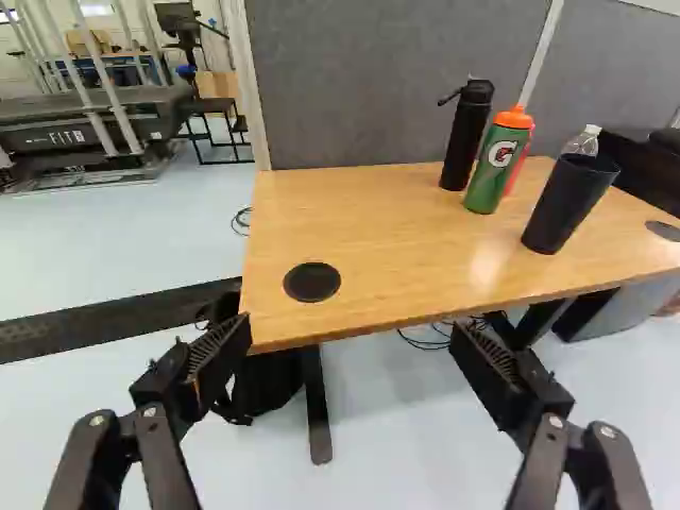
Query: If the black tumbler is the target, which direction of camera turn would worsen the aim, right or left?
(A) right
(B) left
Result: (B)
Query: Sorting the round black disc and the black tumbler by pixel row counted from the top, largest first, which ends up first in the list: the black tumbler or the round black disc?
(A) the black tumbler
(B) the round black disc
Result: (B)
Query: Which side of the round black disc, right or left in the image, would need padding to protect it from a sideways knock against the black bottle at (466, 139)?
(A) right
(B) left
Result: (A)
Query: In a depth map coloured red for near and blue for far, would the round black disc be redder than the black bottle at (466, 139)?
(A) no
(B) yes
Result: (B)
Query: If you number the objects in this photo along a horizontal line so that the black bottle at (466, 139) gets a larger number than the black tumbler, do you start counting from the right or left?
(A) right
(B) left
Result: (A)
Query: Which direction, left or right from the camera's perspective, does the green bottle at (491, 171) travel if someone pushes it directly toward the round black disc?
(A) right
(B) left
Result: (B)
